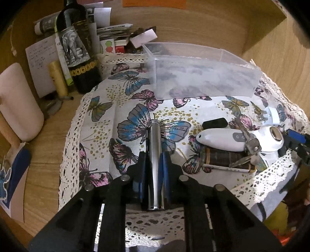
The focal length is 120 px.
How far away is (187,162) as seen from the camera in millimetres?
124

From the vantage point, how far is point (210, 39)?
34.1cm

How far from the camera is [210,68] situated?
0.528ft

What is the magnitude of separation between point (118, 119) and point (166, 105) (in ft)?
0.25

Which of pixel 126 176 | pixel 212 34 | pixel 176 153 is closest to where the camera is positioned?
pixel 126 176

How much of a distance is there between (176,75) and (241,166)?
15.0 centimetres

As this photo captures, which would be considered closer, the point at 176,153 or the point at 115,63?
the point at 176,153

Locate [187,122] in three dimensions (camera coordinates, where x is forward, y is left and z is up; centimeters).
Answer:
(16.2, -4.5, 0.4)

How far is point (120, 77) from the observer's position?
0.24m

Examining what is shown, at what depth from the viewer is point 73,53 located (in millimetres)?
159

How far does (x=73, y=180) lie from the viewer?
0.335ft

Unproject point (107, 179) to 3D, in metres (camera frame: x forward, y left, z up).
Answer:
(0.097, 0.044, -0.050)

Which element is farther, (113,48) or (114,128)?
(113,48)

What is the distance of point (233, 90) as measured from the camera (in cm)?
20.6

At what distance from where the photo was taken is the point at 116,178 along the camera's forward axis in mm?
74

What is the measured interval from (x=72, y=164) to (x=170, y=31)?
0.45m

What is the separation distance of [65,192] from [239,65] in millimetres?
325

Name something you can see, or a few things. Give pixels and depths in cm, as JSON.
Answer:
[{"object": "chrome tube", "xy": [154, 163], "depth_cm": 10.8}]
